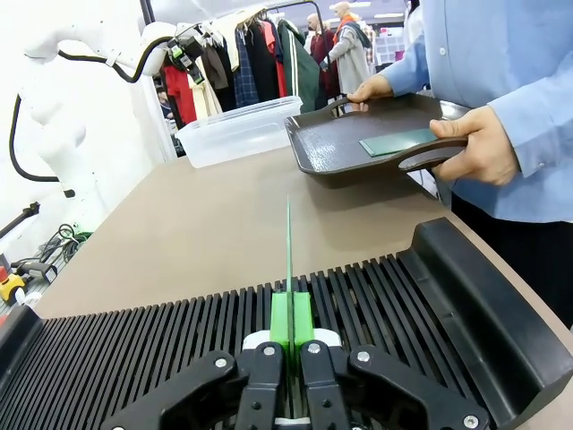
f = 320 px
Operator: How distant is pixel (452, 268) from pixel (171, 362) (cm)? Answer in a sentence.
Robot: The distance from pixel (171, 362) to pixel (452, 268) is 22.3cm.
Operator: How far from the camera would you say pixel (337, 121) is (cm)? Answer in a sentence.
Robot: The photo places pixel (337, 121) at a depth of 61.9cm.
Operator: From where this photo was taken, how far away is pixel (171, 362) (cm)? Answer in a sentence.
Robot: The range from the camera to pixel (171, 362) is 22.4cm.
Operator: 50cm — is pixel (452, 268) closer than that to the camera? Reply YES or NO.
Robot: YES
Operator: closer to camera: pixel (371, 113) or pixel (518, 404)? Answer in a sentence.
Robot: In this photo, of pixel (371, 113) and pixel (518, 404), the one closer to the camera is pixel (518, 404).
